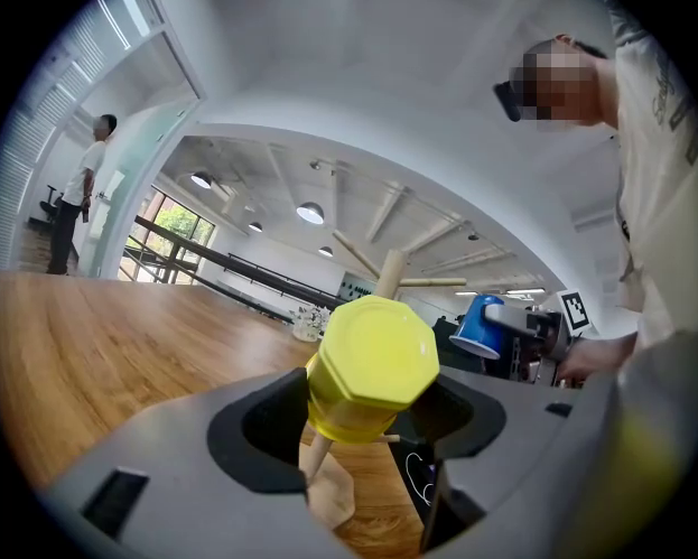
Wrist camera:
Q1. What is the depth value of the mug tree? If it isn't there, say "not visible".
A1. About 0.16 m

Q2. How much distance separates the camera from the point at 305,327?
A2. About 0.76 m

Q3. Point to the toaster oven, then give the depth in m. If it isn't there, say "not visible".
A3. not visible

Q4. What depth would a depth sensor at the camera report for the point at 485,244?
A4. About 3.68 m

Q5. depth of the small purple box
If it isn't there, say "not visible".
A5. not visible

